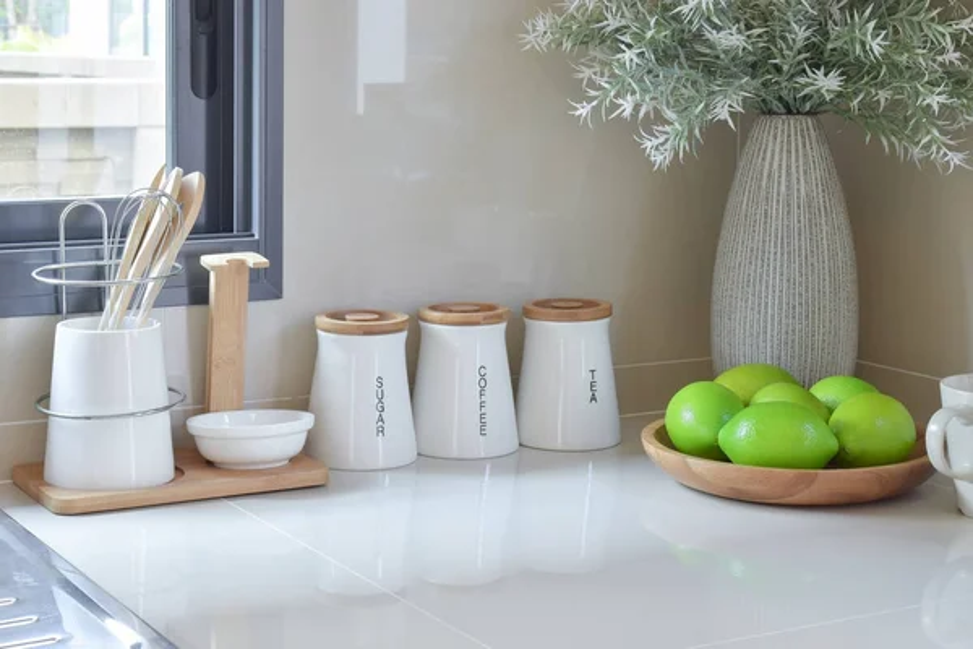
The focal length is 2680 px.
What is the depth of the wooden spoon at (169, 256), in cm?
242.2
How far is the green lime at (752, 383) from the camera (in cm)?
252.9
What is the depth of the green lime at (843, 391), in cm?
248.8
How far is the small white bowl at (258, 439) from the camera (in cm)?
245.3
